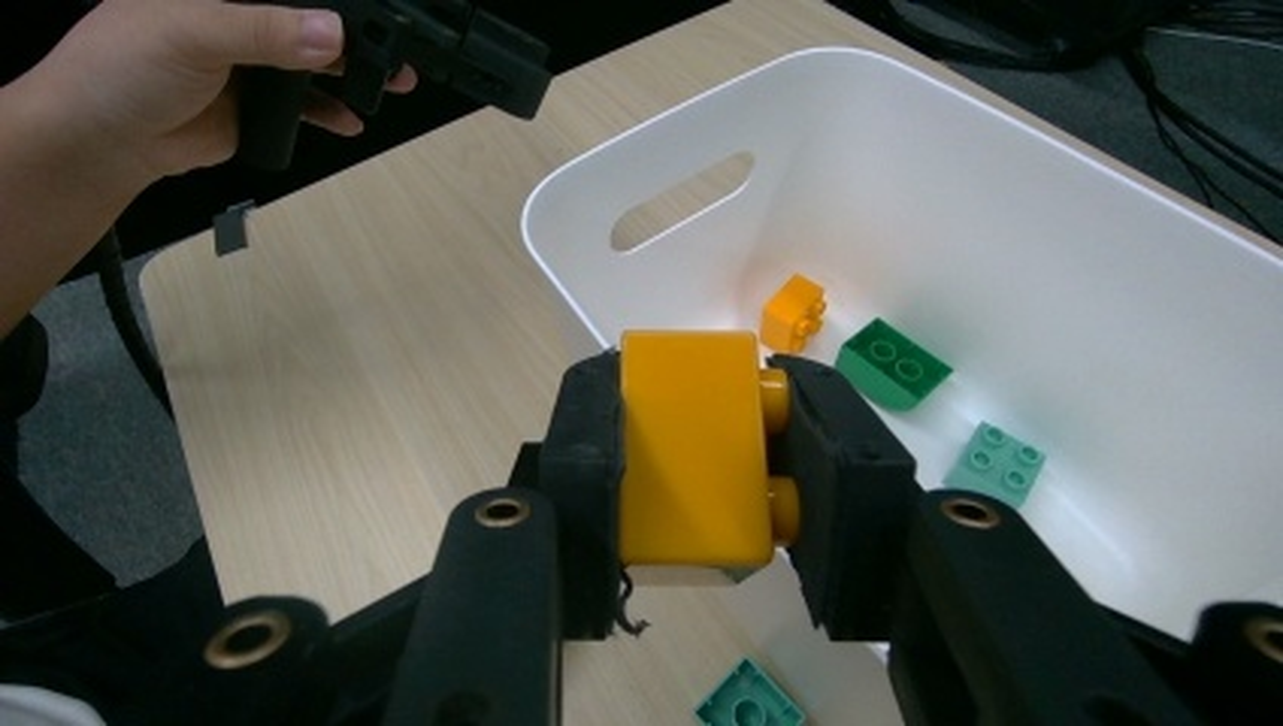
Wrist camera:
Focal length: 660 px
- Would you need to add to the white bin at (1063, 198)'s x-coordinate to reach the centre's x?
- no
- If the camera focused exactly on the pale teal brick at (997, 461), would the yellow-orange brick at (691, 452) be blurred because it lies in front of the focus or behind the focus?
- in front of the focus
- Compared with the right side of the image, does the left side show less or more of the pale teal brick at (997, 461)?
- less
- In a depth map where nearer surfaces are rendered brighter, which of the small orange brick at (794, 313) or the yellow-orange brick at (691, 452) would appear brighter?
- the yellow-orange brick
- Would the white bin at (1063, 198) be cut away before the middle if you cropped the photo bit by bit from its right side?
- yes
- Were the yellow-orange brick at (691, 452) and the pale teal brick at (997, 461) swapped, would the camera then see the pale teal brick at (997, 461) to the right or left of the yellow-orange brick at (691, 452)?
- left
